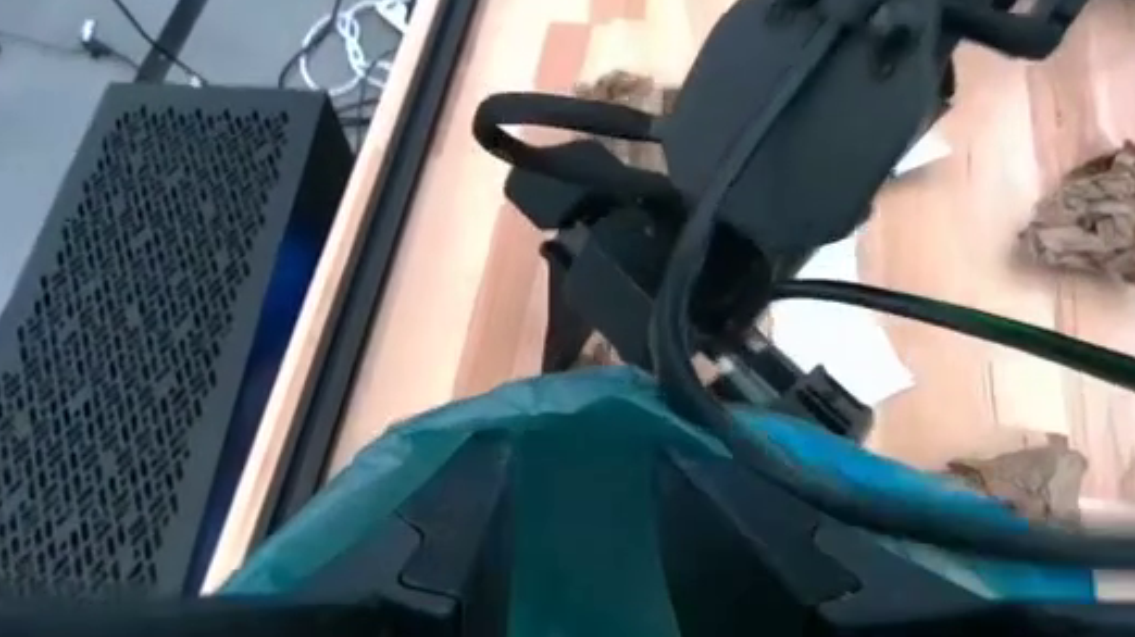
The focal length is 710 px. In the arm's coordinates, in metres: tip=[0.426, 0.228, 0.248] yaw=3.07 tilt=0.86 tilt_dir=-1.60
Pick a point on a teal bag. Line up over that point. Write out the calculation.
Teal bag: pixel (583, 420)
Going straight down, the gripper lands at: (594, 468)
Gap right in the picture ≈ -0.001 m
Gap up in the picture ≈ 0.007 m
Picture right, in the arm's axes = (cos(yaw), sin(yaw)) = (cos(3.07), sin(3.07)) = (-0.997, 0.072)
Picture up, in the arm's axes = (-sin(yaw), cos(yaw)) = (-0.072, -0.997)
Move = gap right × picture right + gap up × picture up = -0.001 × (-0.997, 0.072) + 0.007 × (-0.072, -0.997) = (0.000, -0.007) m
Goal = tip + move = (0.426, 0.228) + (0.000, -0.007) = (0.426, 0.221) m
Length of the move = √(0.000² + (-0.007)²) = 0.007 m
Lined up before the move (within 0.02 m)? 0.007 < 0.02, so yes
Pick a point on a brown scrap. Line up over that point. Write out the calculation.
Brown scrap: pixel (1101, 229)
Going straight down, the gripper lands at: (594, 468)
Gap right in the picture ≈ 0.281 m
Gap up in the picture ≈ 0.194 m
Picture right, in the arm's axes = (cos(yaw), sin(yaw)) = (cos(3.07), sin(3.07)) = (-0.997, 0.072)
Picture up, in the arm's axes = (-sin(yaw), cos(yaw)) = (-0.072, -0.997)
Move = gap right × picture right + gap up × picture up = 0.281 × (-0.997, 0.072) + 0.194 × (-0.072, -0.997) = (-0.294, -0.173) m
Goal = tip + move = (0.426, 0.228) + (-0.294, -0.173) = (0.132, 0.055) m
Length of the move = √((-0.294)² + (-0.173)²) = 0.341 m
Lined up before the move (within 0.02 m)? 0.341 ≥ 0.02, so no
